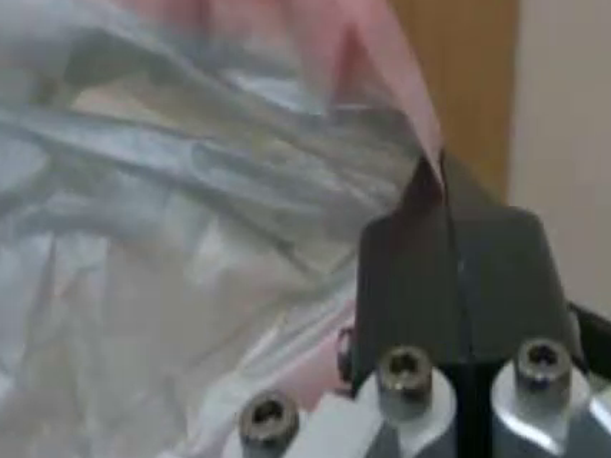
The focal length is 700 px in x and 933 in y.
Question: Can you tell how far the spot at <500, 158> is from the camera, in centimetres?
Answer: 70.4 centimetres

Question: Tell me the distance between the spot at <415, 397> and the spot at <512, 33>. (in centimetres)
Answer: 61.4 centimetres

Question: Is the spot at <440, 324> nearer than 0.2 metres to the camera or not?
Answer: yes

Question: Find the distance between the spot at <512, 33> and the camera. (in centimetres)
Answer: 65.4 centimetres

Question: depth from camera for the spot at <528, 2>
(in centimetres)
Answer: 64.6 centimetres

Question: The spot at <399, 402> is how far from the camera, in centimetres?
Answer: 9.2 centimetres

